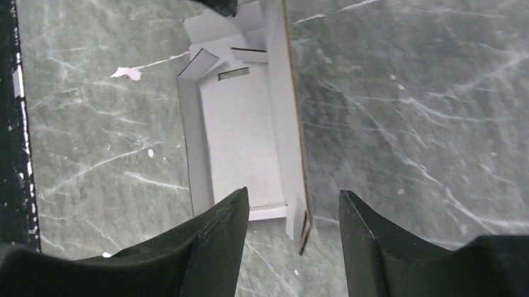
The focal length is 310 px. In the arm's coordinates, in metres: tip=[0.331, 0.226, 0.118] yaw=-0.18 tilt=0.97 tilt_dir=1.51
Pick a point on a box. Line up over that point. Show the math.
Box: at (234, 80)
Going straight down, the gripper lands at: (322, 193)
Error right in the picture ≈ -0.078 m
Error up in the picture ≈ 0.101 m
Picture right, in the arm's axes = (cos(yaw), sin(yaw)) = (cos(-0.18), sin(-0.18)) = (0.984, -0.179)
Picture up, in the arm's axes = (-sin(yaw), cos(yaw)) = (0.179, 0.984)
Move = error right × picture right + error up × picture up = -0.078 × (0.984, -0.179) + 0.101 × (0.179, 0.984) = (-0.059, 0.113) m
New position = tip + move = (0.331, 0.226) + (-0.059, 0.113) = (0.272, 0.339) m
Length of the move = √((-0.059)² + 0.113²) = 0.127 m
Lined up already (within 0.02 m)? 0.127 ≥ 0.02, so no
